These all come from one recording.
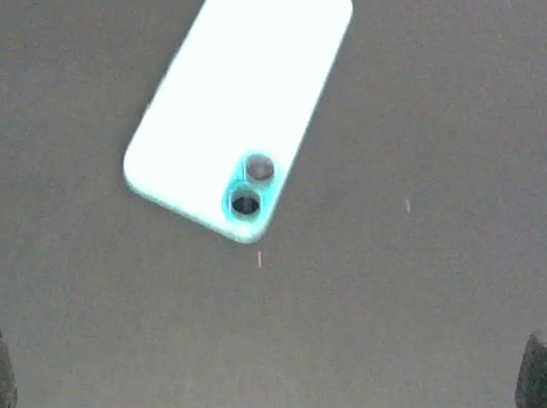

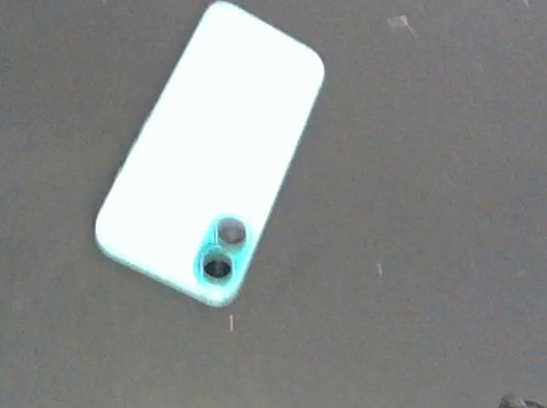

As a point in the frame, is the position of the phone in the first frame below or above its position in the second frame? Above.
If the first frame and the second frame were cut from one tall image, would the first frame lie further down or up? Down.
